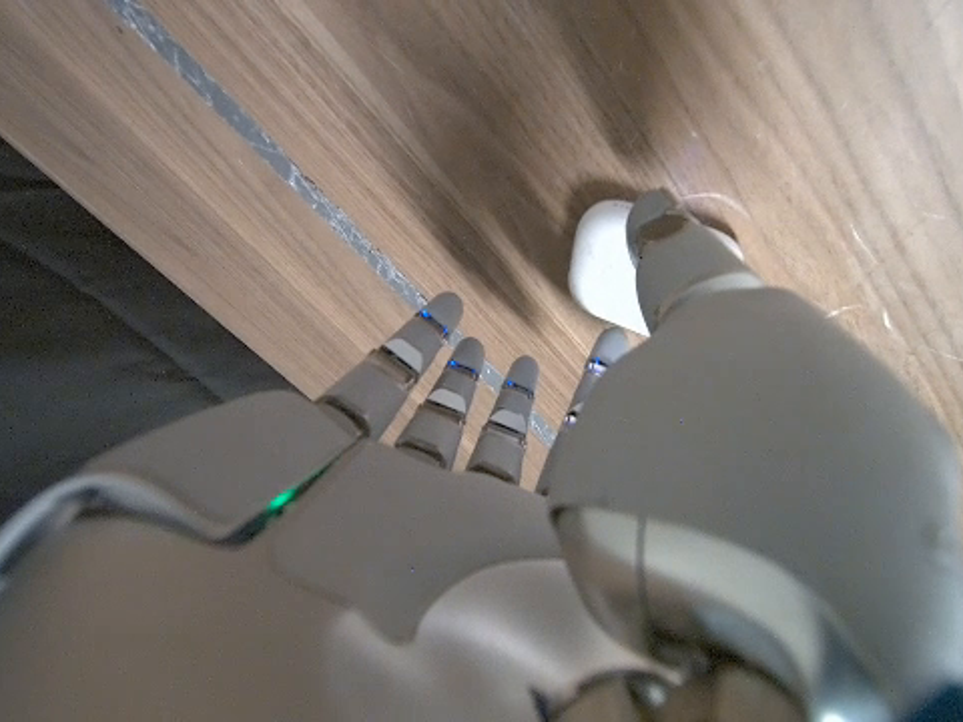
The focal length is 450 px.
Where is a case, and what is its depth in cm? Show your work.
Pixel: (602, 261)
Edge pixels: (595, 206), (609, 321)
Size in the image = sqrt((609 - 595)^2 + (321 - 206)^2) = 116 px
Physical size ≈ 4.0 cm
Depth = focal length * physical size / size in the image = 450 * 4.0 / 116 = 15.5 cm
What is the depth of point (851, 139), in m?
0.120
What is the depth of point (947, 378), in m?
0.153
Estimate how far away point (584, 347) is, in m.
0.222
